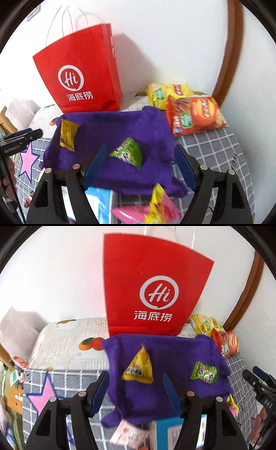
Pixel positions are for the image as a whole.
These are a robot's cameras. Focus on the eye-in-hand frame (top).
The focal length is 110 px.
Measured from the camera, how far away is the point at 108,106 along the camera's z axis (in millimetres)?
313

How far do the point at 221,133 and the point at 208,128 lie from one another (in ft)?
0.217

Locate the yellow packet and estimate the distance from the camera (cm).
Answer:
(68, 136), 23.9 cm

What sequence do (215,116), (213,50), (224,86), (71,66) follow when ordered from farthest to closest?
(224,86)
(213,50)
(215,116)
(71,66)

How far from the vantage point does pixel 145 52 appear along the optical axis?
0.312 m

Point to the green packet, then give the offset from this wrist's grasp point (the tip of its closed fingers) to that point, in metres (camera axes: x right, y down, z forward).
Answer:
[128, 153], offset (-0.024, 0.035, 0.073)

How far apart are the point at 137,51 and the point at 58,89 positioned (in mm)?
280

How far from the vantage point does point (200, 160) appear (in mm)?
220

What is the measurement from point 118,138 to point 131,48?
11.22 inches

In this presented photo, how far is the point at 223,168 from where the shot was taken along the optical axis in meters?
0.193

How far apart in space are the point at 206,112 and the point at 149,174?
0.224 metres

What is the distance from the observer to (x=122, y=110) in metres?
0.357

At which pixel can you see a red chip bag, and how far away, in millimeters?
(195,115), 261 millimeters

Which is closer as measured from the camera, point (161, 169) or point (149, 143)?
point (161, 169)

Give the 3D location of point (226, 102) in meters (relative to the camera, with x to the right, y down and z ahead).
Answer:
(0.434, -0.073, 0.399)

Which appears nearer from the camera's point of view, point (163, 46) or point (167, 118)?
point (167, 118)

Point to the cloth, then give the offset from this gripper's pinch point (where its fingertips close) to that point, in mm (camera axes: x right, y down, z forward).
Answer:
(112, 127), offset (-81, -7, 168)

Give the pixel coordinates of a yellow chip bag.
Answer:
(165, 94)

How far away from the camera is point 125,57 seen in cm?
32.0

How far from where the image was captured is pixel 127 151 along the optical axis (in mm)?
204

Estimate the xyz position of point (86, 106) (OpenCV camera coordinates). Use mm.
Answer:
(-172, -34, 305)

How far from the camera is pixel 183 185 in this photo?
0.596 feet
